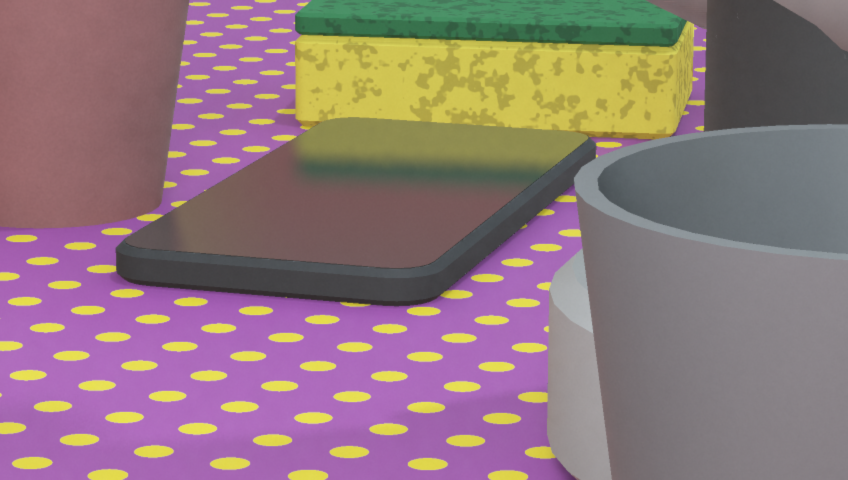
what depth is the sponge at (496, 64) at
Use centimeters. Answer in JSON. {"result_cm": 84.9}
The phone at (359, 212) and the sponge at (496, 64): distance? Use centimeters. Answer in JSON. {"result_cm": 13.0}
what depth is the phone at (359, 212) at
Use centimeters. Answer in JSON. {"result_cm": 72.9}
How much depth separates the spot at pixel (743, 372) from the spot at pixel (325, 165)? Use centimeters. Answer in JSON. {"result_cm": 39.4}
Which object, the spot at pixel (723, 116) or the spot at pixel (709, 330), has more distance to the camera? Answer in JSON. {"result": "spot at pixel (723, 116)"}
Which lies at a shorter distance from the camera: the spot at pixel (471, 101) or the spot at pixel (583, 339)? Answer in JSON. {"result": "spot at pixel (583, 339)"}
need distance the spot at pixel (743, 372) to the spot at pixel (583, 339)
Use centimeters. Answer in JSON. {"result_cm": 16.5}
